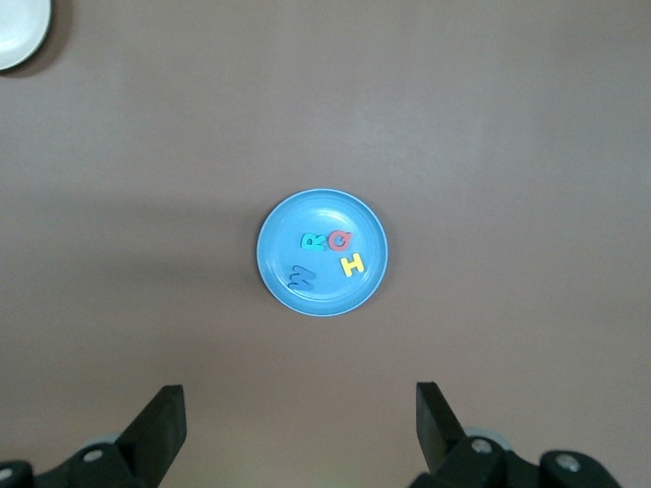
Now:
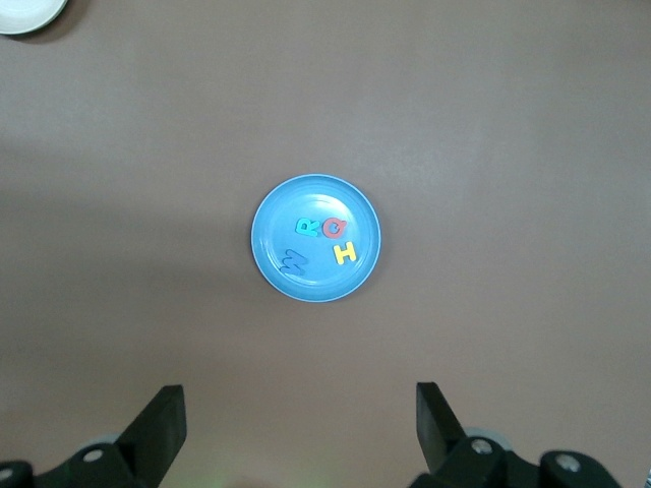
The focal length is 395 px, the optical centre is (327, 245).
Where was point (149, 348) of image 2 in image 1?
[163, 373]
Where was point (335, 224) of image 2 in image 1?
[340, 236]
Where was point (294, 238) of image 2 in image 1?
[300, 254]
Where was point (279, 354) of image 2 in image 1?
[294, 369]
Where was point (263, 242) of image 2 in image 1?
[270, 260]
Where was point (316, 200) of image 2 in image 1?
[320, 214]
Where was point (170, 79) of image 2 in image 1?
[160, 103]
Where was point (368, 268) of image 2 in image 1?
[377, 279]
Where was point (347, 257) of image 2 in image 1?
[355, 269]
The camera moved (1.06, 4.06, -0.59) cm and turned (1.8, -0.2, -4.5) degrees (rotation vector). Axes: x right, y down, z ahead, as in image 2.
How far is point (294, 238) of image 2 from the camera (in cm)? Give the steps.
Same point in image 1: (300, 254)
Lens distortion: small
Without the rotation = (300, 254) rotated by (-1.8, 0.2, 4.5) degrees = (300, 264)
Shift in y = 264 - 238 = 26 px
Pixels from centre = 264 - 245 = 19 px
Depth = (focal length * move down - pixels from centre * move ahead) / shift = (395 * 4.06 - 19 * (-0.59)) / 26 = (1603.7 - (-11.21)) / 26 = 1614.91 / 26 = 62.1 cm
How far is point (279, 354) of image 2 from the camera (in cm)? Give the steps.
Same point in image 1: (294, 369)
Lens distortion: small
Without the rotation = (294, 369) rotated by (-1.8, 0.2, 4.5) degrees = (285, 380)
Shift in y = 380 - 354 = 26 px
Pixels from centre = 380 - 245 = 135 px
Depth = (focal length * move down - pixels from centre * move ahead) / shift = (395 * 4.06 - 135 * (-0.59)) / 26 = (1603.7 - (-79.65)) / 26 = 1683.35 / 26 = 64.7 cm
